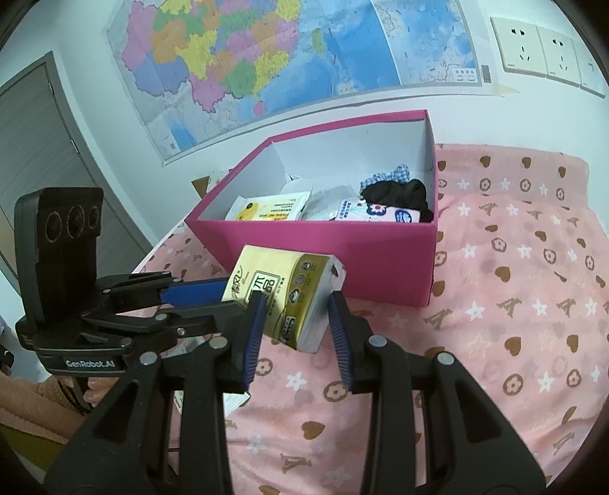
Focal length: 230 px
how far away is the spot at (x=256, y=182) from the camera in this shot
(in inches) Just the number.
15.8
Report the depth value at the spot at (x=261, y=81). (in inches) Just the number.
14.5
Judging from the image, how far is the spot at (x=420, y=320) from the spot at (x=312, y=157)? (in inches) Just the number.
13.0
From this vantage point, how far off is the spot at (x=327, y=382)? (in inches) Just the number.
6.8
